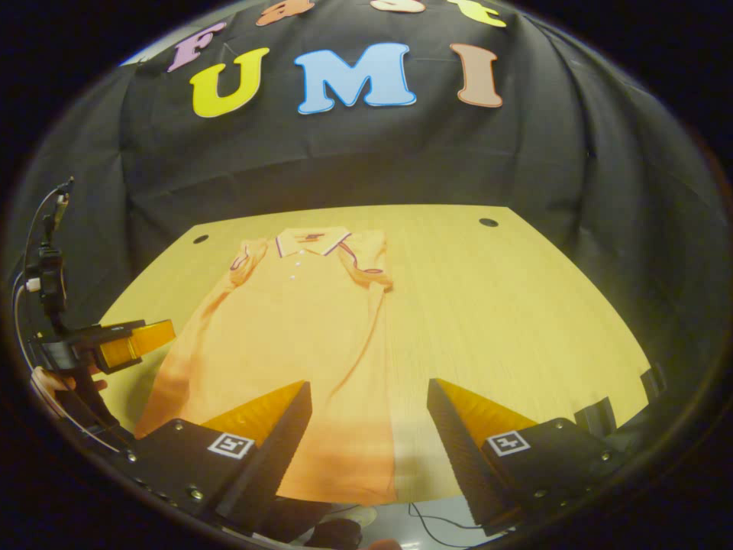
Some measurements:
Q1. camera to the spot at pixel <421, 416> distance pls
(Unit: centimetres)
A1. Approx. 21.7 cm

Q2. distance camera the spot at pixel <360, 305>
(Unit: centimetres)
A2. Approx. 36.8 cm

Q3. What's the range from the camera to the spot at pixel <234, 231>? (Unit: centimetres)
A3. Approx. 65.8 cm

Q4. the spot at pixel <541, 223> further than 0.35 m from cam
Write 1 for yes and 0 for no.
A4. 1

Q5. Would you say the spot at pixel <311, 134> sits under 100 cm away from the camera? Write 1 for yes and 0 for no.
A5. 1

